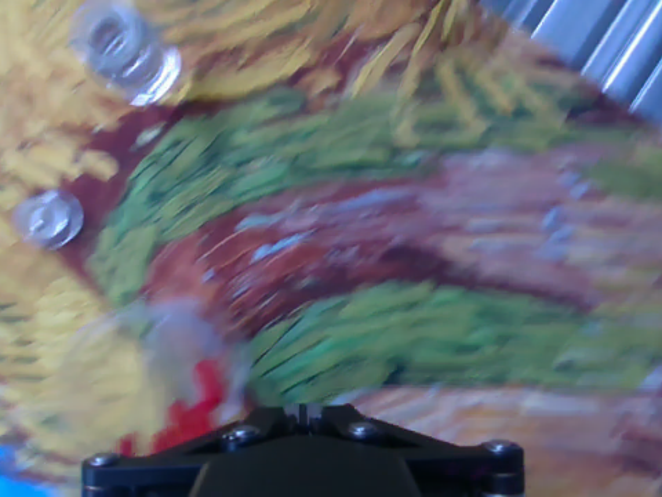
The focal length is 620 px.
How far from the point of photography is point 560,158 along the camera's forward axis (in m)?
0.407

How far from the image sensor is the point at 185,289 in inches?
15.99

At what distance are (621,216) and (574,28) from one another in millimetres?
125

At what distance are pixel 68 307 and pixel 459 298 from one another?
0.256 m

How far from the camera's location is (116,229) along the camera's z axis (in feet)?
1.329

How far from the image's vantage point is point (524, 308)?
0.408 meters

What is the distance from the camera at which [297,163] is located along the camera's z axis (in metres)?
0.406

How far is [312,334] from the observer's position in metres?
0.407

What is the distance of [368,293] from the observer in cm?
40.7

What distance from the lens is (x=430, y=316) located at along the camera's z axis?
0.407 m

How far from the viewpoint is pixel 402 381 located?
0.408 metres

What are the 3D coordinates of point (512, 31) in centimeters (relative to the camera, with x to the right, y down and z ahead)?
(11.7, -14.1, 40.7)

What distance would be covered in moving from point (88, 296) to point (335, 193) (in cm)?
17.5

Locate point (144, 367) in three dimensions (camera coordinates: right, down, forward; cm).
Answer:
(-12.2, 7.8, 40.6)

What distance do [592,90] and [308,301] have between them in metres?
0.229

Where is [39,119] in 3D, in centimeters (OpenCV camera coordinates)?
(-19.1, -8.4, 40.4)

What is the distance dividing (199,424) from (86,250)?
0.163m

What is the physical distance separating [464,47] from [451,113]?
43mm
